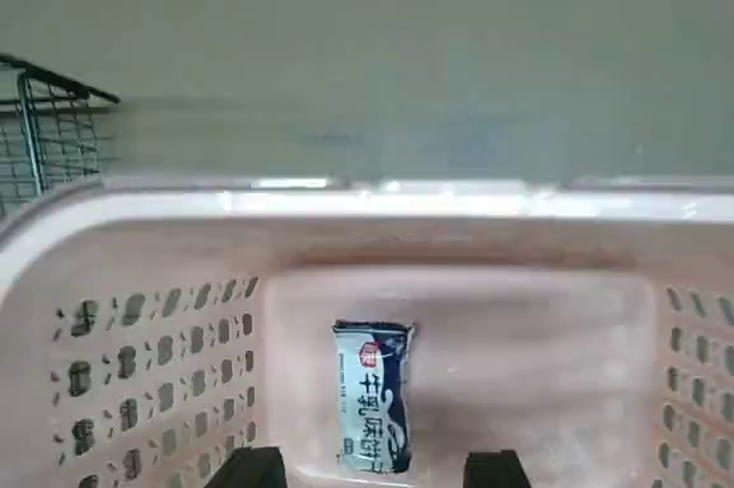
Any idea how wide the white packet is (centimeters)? 3.7 cm.
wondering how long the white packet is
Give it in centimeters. 8.8 cm.
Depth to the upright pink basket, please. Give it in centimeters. 29.6 cm.
